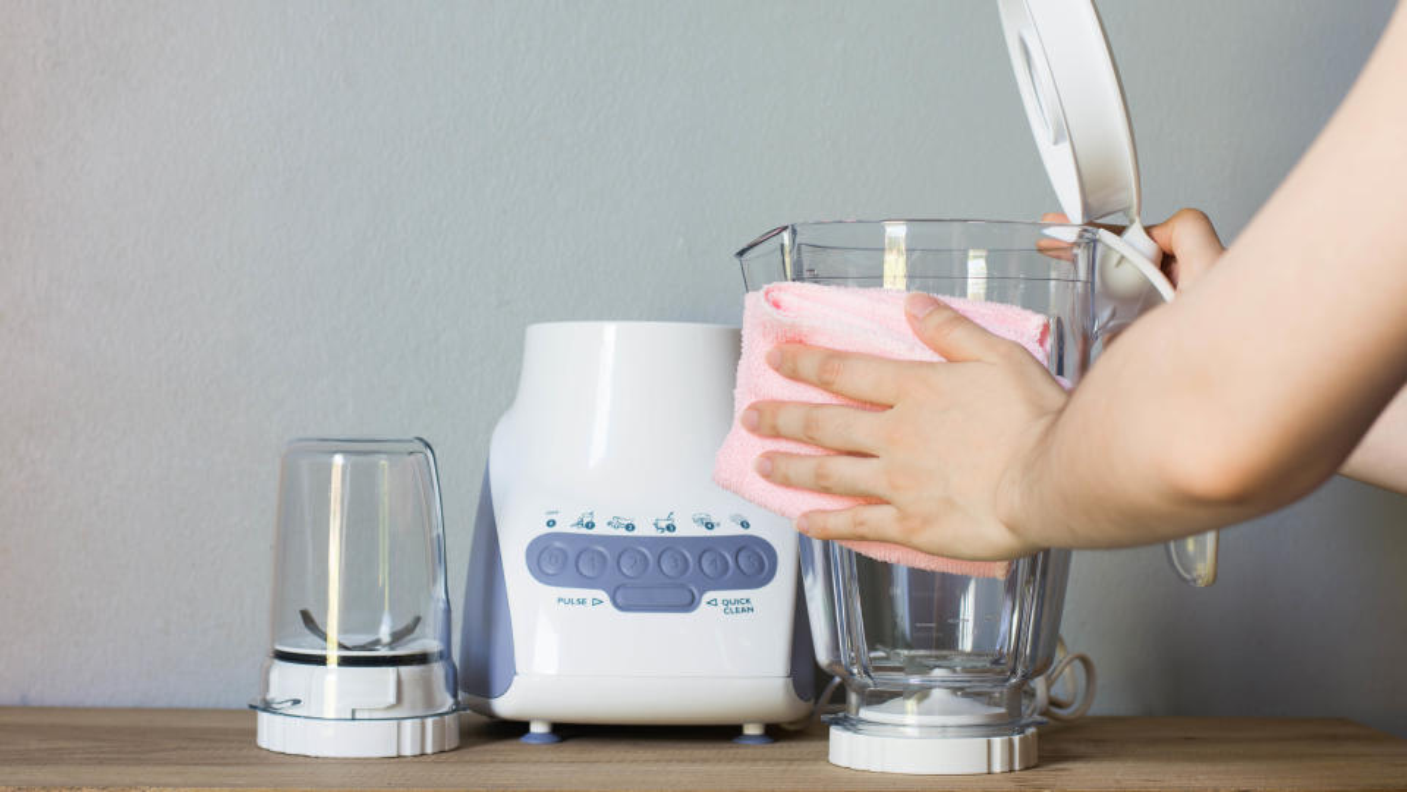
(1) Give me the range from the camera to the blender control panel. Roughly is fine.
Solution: Seen from the camera, the blender control panel lies at a depth of 37 inches.
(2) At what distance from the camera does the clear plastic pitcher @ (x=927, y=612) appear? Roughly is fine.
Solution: The camera depth at the clear plastic pitcher @ (x=927, y=612) is 36 inches.
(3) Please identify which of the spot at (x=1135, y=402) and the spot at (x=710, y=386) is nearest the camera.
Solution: The spot at (x=1135, y=402) and the spot at (x=710, y=386) differ in depth, and the closer of them is the spot at (x=1135, y=402).
